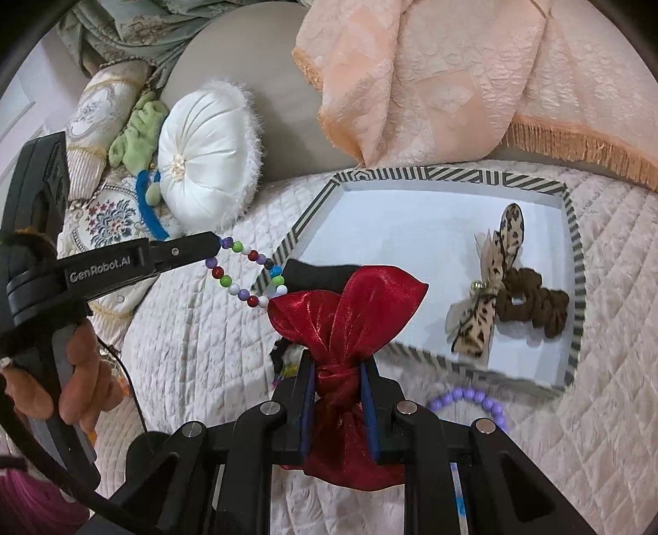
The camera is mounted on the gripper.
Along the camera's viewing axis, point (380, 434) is 6.3 centimetres out.
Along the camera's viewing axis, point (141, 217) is 60.6 centimetres out.
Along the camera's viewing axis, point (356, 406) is 9.8 centimetres out.
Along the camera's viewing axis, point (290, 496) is 15.3 centimetres out.
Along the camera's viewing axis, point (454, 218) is 27.4 centimetres out.
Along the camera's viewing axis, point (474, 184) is 27.4 centimetres out.
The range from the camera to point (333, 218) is 37.6 centimetres.
